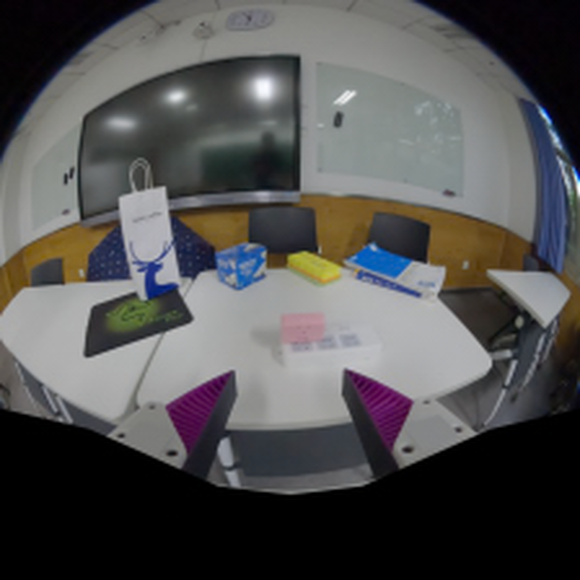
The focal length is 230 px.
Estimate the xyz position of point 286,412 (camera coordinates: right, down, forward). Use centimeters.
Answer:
(-0.6, 17.5, 28.7)

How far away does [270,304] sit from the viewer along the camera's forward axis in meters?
0.54

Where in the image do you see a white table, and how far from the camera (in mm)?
(389, 363), 365 mm

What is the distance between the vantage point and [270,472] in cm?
50.8

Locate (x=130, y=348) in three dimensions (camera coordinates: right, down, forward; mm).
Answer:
(-327, 121, 366)

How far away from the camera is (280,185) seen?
1387 millimetres

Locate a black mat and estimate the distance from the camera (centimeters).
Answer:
(135, 319), 44.8 centimeters

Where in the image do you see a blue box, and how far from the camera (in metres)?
(242, 265), 0.565 metres

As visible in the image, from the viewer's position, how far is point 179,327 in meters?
0.44

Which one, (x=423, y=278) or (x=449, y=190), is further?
(x=449, y=190)

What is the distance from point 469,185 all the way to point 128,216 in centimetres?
258.6

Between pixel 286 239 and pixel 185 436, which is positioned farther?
pixel 286 239

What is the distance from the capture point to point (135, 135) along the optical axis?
102.8 cm

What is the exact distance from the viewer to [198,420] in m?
0.09

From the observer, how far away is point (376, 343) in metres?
0.37

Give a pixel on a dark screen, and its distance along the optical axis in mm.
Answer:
(195, 130), 1117 mm

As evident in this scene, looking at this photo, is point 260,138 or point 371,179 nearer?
point 260,138

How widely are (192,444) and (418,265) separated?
814 millimetres

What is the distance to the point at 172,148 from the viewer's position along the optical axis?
3.781 ft

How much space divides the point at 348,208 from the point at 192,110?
1.36m

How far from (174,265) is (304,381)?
0.46m
